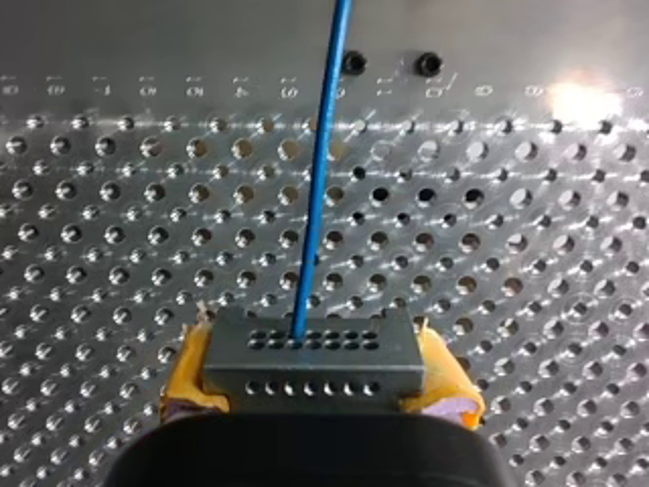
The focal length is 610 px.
Input: 160 mm: is the grey connector at x=315, y=356 farther than that from the camera?
Output: no
Input: 430 mm: is the surface at x=29, y=74 farther than that from the camera?
Output: no
Input: 400 mm: is the surface at x=589, y=86 farther than that from the camera?
Output: no
